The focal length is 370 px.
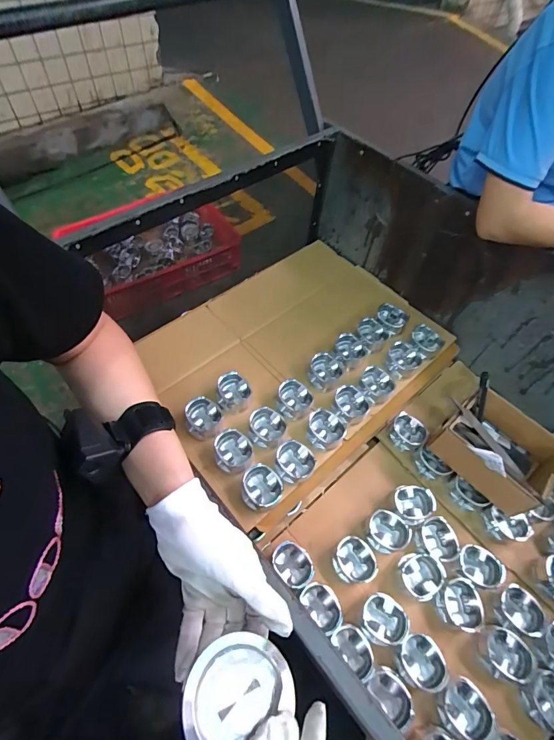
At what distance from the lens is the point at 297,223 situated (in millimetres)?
1712

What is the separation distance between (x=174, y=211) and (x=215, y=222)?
40.73 inches

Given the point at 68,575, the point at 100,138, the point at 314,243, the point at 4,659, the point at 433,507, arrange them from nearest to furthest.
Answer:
the point at 4,659 < the point at 68,575 < the point at 433,507 < the point at 314,243 < the point at 100,138

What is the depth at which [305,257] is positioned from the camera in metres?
1.064

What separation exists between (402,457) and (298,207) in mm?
1328

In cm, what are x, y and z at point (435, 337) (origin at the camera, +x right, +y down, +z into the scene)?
(37.6, -7.7, 88.7)

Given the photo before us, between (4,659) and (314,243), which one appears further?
(314,243)

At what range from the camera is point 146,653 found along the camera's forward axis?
1.392 feet

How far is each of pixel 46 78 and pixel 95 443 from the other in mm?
2359

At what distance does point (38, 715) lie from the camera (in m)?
0.335

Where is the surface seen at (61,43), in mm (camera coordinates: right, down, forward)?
(-1035, -1569, 1798)

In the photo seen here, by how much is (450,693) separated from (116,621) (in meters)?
0.559

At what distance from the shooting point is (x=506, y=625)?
640 millimetres

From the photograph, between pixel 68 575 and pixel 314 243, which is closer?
pixel 68 575

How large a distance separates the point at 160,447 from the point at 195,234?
1440 millimetres

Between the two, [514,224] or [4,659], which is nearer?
[4,659]

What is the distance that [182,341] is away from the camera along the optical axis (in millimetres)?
875

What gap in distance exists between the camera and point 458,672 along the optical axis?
615 millimetres

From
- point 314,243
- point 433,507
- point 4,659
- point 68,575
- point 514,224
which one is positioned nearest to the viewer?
point 4,659

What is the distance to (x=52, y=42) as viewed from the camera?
1.781 m

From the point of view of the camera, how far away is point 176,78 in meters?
2.178

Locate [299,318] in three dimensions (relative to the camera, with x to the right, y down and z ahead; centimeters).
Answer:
(5.9, -13.1, 95.3)

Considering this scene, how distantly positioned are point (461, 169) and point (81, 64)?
6.804ft
